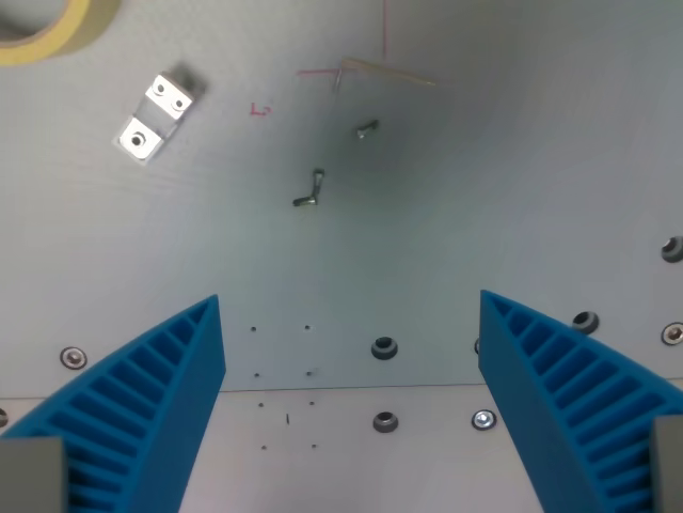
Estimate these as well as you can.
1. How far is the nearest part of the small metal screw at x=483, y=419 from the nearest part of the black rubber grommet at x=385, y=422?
~5.4 cm
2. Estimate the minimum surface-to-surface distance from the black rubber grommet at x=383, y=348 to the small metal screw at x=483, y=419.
~7.7 cm
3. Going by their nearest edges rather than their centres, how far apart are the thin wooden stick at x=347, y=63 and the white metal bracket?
~8.4 cm
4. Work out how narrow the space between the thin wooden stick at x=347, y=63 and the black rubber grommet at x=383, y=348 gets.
~16.8 cm
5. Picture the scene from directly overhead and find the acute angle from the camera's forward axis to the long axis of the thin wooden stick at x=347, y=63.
~75 deg
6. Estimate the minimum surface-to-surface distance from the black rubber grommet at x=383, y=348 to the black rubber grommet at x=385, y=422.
~4.3 cm
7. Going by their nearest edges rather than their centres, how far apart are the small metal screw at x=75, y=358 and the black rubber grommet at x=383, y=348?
~19.5 cm
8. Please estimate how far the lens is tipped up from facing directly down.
~22 deg
